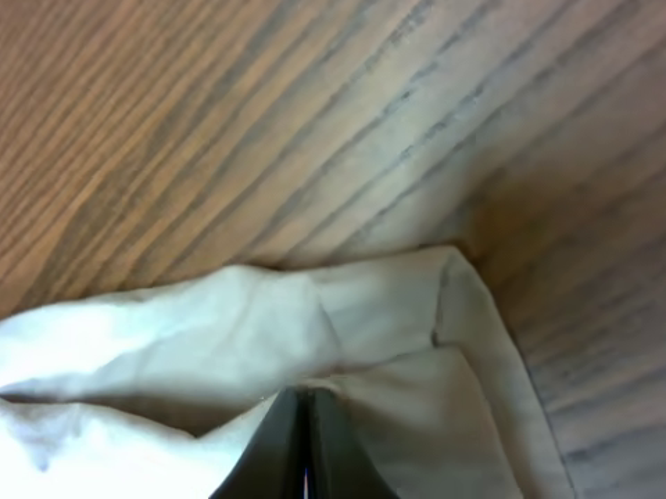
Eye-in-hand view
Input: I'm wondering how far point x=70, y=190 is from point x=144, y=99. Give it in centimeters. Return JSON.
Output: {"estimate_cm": 4.2}
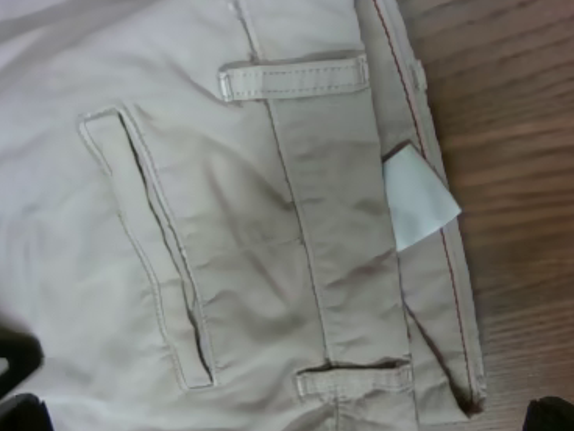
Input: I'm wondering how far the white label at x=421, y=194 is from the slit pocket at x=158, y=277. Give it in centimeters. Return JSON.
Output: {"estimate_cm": 13.2}
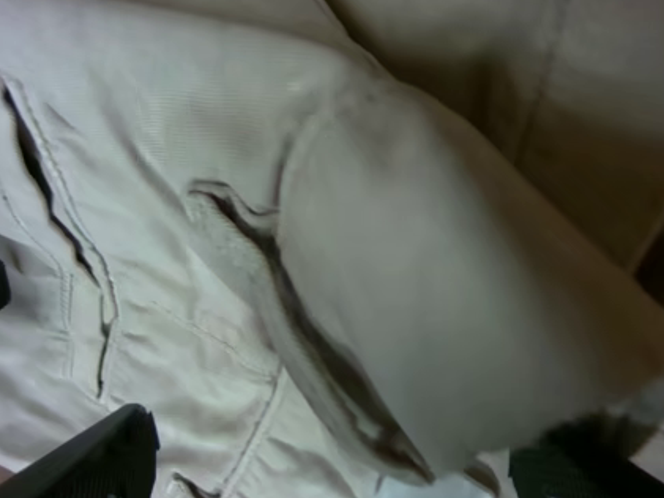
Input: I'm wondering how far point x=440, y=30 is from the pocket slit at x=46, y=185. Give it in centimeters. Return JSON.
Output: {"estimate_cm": 11.9}
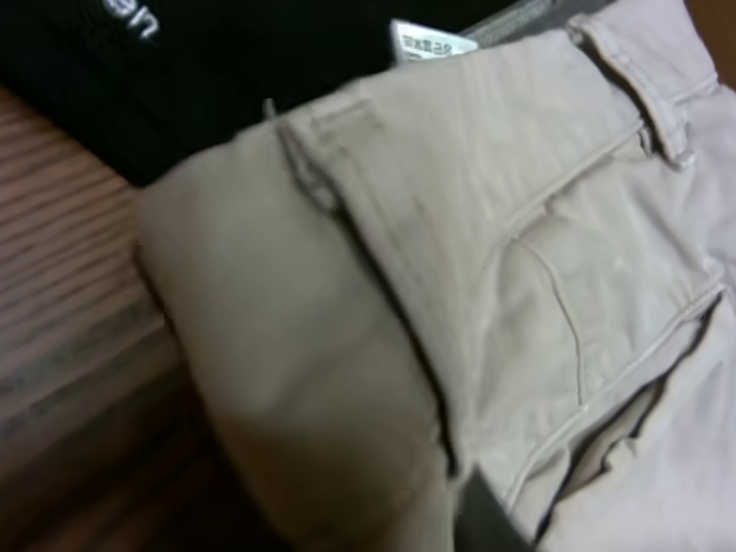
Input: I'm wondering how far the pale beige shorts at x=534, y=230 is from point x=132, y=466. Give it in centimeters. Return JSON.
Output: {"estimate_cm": 12.3}
